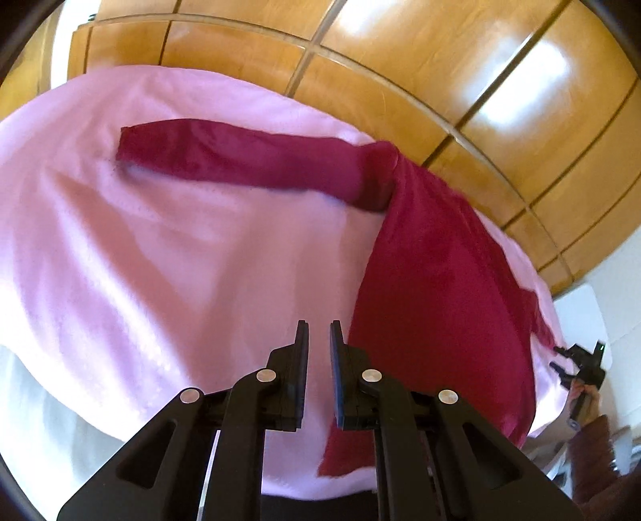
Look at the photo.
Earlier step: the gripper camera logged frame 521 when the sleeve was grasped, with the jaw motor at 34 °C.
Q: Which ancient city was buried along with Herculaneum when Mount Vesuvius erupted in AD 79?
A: Pompeii was buried by the eruption of Mount Vesuvius.
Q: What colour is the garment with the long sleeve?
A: The garment is dark red.
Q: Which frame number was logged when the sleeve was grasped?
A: Frame 521
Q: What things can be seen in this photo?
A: A long-sleeved garment, a cloth-covered surface, black gripper jaws, brown panels, a person's hand and a handheld black gripper
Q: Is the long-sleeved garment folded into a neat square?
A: No, it's spread out.
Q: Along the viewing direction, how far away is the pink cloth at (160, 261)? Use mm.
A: Depth: 173 millimetres.
